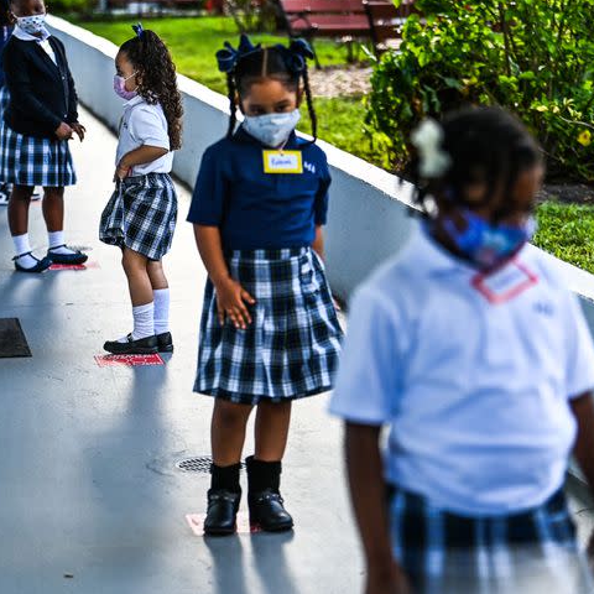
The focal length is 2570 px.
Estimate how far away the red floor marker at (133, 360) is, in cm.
1217.0
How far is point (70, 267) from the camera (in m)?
15.311
